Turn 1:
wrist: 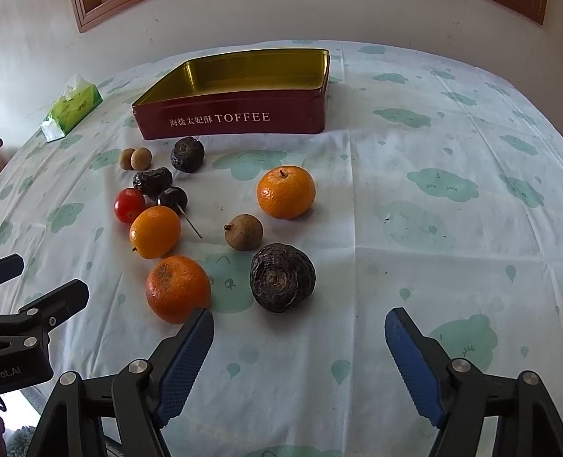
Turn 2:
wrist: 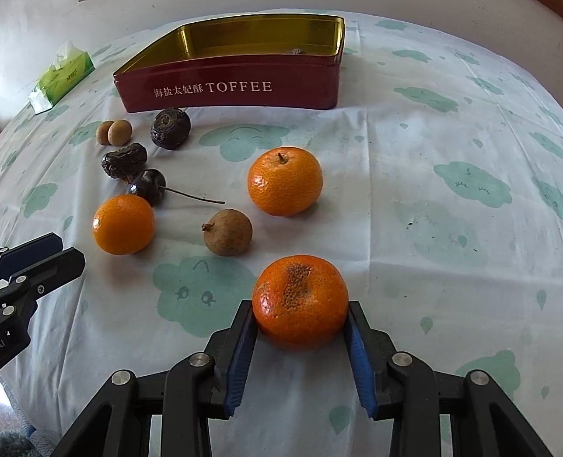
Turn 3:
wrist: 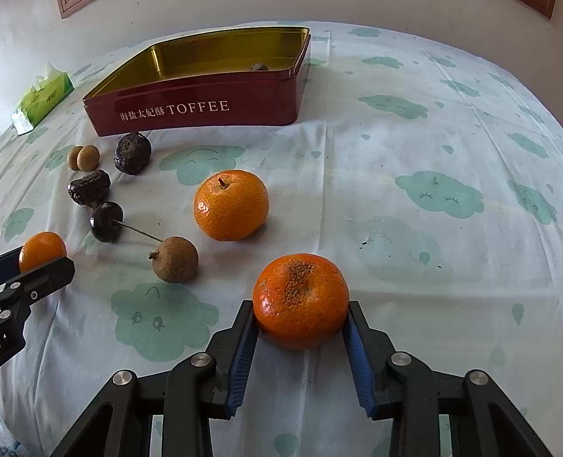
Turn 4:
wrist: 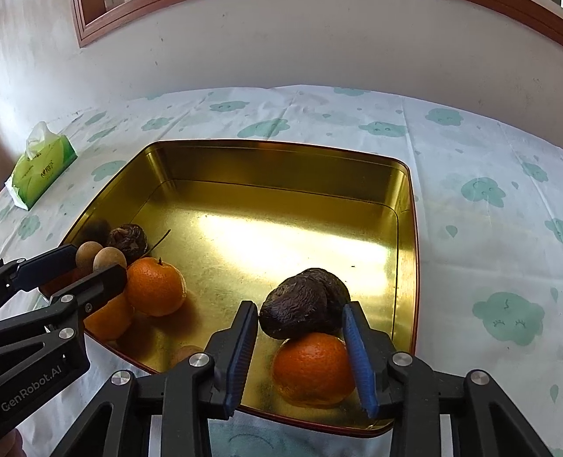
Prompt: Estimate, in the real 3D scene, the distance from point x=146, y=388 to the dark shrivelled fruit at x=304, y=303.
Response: Approx. 3 in

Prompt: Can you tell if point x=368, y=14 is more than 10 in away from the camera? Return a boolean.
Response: True

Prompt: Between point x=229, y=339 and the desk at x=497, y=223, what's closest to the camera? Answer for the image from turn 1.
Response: Point x=229, y=339

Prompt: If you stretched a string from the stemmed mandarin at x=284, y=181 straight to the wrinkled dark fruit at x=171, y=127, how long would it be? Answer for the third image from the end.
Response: Approx. 5 in

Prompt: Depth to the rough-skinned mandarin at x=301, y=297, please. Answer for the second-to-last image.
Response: Approx. 4 in

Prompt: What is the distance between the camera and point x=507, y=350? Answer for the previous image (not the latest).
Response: Approx. 4 in

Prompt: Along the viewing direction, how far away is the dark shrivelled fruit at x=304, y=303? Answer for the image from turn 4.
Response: Approx. 5 in

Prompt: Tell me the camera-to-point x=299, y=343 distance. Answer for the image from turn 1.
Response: Approx. 6 in

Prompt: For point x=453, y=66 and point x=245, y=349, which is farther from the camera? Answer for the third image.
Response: Point x=453, y=66

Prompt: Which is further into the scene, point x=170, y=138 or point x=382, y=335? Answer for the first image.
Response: Point x=170, y=138

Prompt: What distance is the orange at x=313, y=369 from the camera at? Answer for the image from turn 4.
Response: Approx. 4 in

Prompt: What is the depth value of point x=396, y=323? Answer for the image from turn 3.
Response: Approx. 5 in

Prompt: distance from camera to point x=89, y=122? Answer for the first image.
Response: Approx. 16 in

